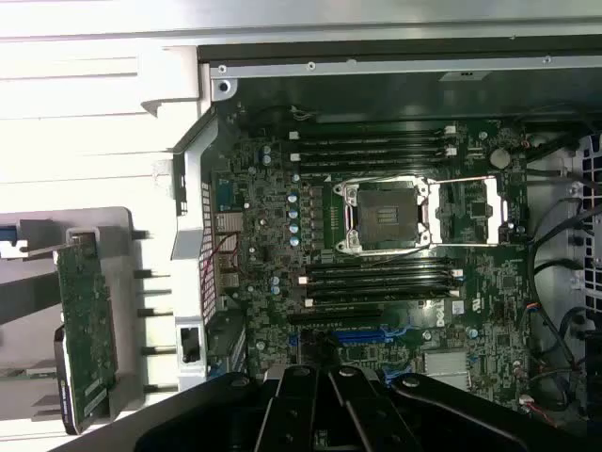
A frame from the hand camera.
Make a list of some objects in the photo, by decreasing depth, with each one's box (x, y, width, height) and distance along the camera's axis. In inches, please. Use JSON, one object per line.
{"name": "black cable", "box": [534, 258, 49, 17], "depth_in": 14.9}
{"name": "green motherboard", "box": [212, 121, 316, 288], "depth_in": 14.2}
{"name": "black cable", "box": [526, 169, 76, 25], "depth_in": 14.2}
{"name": "black RAM slot", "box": [287, 309, 96, 17], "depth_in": 14.2}
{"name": "green motherboard", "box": [55, 240, 62, 194], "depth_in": 12.3}

